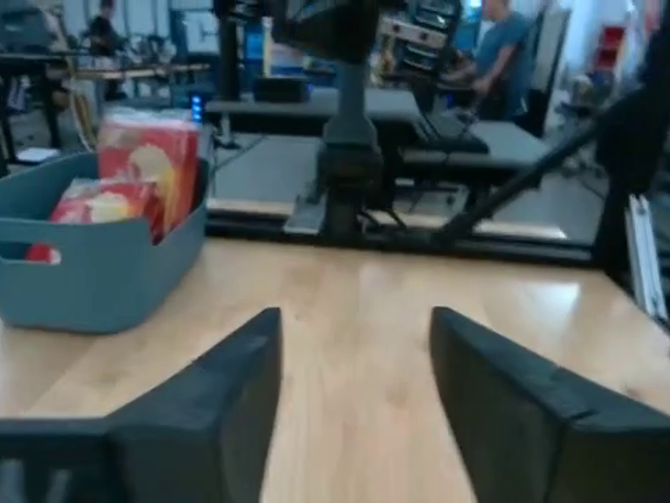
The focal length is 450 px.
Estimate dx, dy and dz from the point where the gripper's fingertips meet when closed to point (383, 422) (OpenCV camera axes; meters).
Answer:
(0.030, 0.108, 0.230)

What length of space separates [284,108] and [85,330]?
0.68 metres

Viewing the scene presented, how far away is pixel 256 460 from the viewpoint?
3.15 inches

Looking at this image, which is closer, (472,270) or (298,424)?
(298,424)

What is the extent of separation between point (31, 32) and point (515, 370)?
15.844ft

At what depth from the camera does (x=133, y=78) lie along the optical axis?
443.2 centimetres

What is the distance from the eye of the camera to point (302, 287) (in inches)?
20.88

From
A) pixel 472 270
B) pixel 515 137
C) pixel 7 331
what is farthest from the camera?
pixel 515 137

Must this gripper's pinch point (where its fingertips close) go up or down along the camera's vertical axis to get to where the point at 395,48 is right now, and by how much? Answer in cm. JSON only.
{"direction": "up", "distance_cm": 16.7}

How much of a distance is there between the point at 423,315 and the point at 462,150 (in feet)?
1.84

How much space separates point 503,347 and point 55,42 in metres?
4.85

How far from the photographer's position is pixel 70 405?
13.12 inches

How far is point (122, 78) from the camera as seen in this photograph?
4.29 meters

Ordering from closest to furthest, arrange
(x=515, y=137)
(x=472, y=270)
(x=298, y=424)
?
(x=298, y=424), (x=472, y=270), (x=515, y=137)

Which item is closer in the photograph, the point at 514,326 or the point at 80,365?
the point at 80,365

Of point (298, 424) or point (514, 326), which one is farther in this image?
point (514, 326)

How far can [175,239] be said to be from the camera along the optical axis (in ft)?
1.57

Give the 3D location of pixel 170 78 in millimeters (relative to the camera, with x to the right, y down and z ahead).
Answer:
(-1730, -1816, 4697)

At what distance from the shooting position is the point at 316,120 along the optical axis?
0.94m

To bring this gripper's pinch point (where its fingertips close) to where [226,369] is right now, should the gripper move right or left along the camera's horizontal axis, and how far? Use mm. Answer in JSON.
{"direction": "left", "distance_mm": 23}

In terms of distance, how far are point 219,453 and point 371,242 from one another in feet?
1.90

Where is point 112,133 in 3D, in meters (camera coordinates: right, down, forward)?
(-0.266, -0.141, 0.529)

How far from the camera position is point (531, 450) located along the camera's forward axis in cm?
6.6

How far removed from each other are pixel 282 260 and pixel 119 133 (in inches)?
9.85

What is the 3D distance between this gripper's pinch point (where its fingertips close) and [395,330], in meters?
0.36

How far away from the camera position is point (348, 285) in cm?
53.7

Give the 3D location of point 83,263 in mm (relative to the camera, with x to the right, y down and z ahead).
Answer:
(-216, 10, 377)
